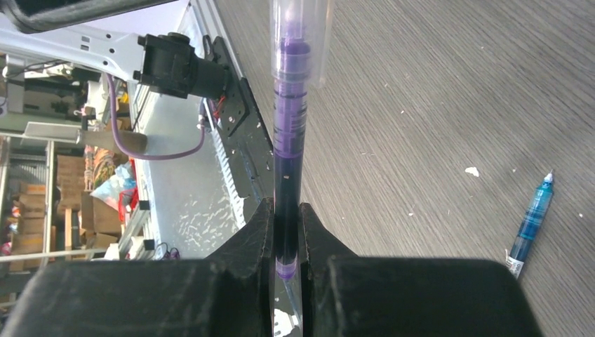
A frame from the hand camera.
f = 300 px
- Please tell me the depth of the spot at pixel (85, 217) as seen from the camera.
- It's about 121.0 in away.
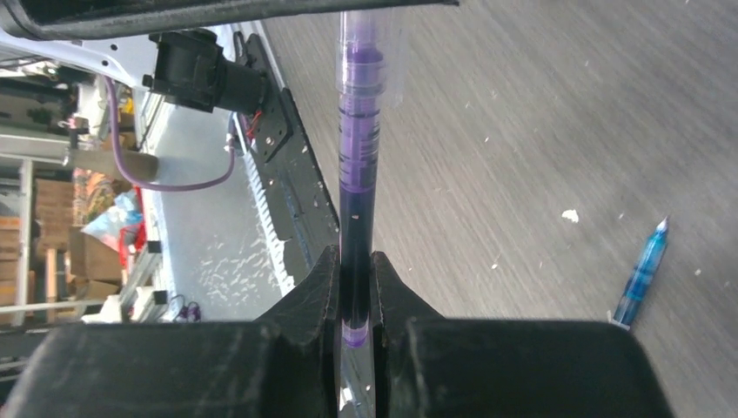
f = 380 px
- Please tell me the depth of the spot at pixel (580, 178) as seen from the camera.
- It's about 9.3 in away.
